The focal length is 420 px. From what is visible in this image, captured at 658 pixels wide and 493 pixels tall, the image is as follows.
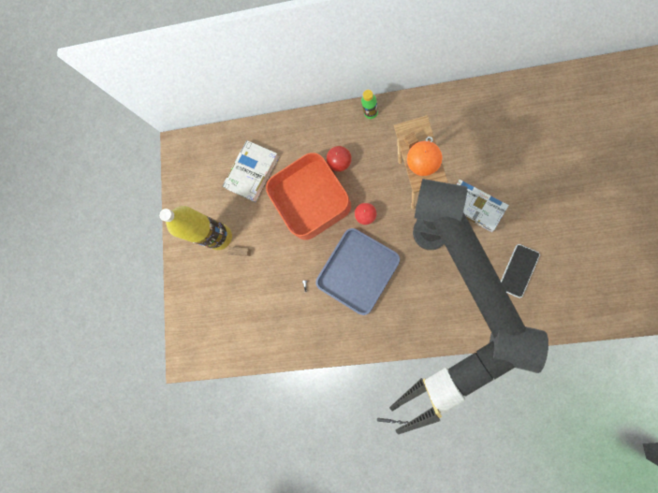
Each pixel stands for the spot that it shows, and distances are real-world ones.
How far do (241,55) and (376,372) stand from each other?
156.4 cm

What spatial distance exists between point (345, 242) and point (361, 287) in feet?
0.482

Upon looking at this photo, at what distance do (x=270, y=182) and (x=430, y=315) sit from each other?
633mm

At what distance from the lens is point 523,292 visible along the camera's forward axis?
116.6 centimetres

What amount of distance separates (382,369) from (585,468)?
992mm

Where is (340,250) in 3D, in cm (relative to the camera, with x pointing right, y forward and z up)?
(3.5, 128.8, -1.2)

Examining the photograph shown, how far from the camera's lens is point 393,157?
1.307m

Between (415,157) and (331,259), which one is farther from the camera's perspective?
(331,259)

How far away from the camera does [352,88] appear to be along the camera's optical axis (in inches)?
52.24

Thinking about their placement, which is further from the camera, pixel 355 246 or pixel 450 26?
pixel 355 246

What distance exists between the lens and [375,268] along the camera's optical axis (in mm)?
1259

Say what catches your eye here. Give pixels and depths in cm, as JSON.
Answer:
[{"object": "bottle", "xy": [369, 105], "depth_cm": 125.8}, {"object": "phone", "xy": [519, 270], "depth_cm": 117.7}, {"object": "bin", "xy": [308, 196], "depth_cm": 133.5}, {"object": "tray", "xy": [358, 271], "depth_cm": 126.7}]

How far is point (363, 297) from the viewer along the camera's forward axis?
1.252m

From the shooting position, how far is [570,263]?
1.163 meters

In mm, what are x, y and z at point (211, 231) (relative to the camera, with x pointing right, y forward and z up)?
(-340, 1222, 44)

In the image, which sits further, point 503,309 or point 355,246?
point 355,246

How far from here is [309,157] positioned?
1.312 m

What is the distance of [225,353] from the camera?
51.41 inches
